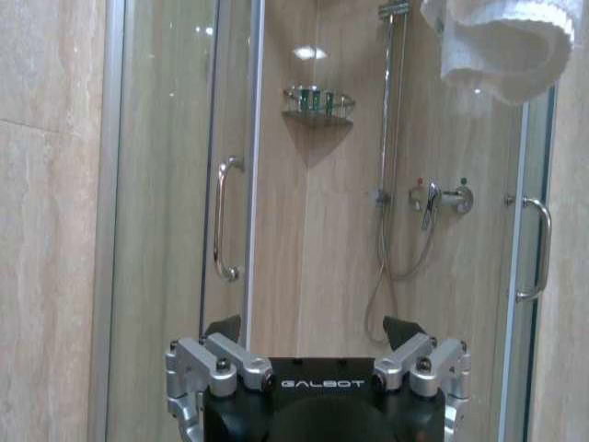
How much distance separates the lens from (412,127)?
1.091m

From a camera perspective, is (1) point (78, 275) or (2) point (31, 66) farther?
(1) point (78, 275)

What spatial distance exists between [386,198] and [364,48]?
0.478 m

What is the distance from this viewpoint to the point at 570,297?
81.8 cm

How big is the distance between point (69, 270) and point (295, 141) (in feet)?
2.882

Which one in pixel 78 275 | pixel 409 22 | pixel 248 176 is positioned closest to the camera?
pixel 248 176

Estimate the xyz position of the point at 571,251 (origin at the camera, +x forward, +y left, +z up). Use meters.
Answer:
(0.820, -0.761, -0.055)

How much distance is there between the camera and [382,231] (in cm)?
113.9

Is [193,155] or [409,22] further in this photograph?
[409,22]

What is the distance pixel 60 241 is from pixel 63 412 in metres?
0.297

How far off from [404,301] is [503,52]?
82.6cm

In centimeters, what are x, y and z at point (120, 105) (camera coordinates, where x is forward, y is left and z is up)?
(69.8, 41.5, 21.2)

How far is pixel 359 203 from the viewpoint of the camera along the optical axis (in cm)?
120.7

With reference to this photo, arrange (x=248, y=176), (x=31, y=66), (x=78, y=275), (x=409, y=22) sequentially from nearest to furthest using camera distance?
(x=248, y=176) < (x=31, y=66) < (x=78, y=275) < (x=409, y=22)

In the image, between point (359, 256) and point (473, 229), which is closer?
point (473, 229)

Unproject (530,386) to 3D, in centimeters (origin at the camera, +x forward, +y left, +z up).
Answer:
(56.7, -45.0, -23.2)

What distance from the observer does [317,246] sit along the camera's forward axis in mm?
1314

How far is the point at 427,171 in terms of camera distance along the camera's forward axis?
1054 millimetres

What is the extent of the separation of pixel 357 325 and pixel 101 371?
0.852 metres

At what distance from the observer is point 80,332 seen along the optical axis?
27.28 inches

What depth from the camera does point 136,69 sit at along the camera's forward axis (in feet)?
2.313

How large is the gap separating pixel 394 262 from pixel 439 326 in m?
0.220

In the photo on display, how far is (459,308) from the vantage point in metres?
0.968
